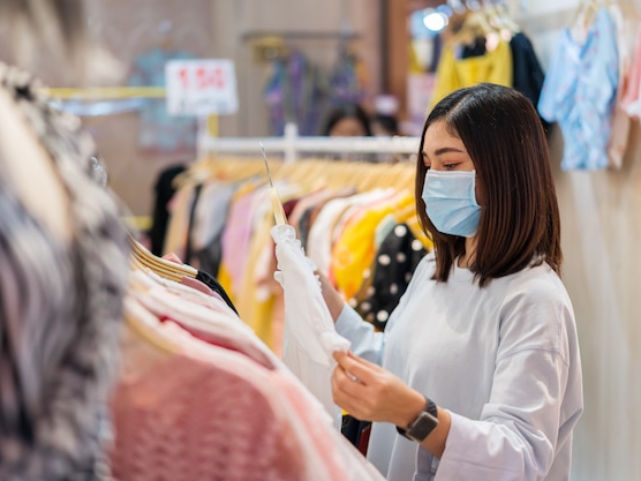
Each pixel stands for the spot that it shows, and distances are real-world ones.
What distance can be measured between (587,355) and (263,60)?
15.2ft

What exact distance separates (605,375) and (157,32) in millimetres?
5162

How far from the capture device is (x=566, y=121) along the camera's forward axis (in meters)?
3.07

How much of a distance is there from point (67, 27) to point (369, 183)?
7.62 feet

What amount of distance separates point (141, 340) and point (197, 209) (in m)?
3.47

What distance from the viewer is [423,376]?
5.71 ft

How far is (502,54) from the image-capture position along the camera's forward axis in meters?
3.49

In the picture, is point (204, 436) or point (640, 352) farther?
point (640, 352)

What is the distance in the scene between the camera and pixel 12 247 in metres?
0.79

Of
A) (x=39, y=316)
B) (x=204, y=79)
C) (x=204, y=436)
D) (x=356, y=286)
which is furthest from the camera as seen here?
(x=204, y=79)

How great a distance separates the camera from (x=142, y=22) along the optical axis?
286 inches

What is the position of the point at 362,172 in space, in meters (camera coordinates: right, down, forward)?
(0.14, -0.23, 3.27)

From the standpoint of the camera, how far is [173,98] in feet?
16.3

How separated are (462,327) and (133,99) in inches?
235

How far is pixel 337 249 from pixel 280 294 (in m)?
0.52

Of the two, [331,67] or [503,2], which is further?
[331,67]

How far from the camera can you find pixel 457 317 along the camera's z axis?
174 centimetres

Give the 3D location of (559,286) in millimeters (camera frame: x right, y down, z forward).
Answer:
(415, 80, 1660)

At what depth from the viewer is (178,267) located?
5.18 feet

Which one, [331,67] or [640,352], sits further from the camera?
[331,67]

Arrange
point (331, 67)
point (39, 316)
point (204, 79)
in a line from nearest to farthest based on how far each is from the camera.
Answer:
point (39, 316), point (204, 79), point (331, 67)

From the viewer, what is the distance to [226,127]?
23.6 feet

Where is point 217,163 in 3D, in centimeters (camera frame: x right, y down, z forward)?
(-55, -42, 513)
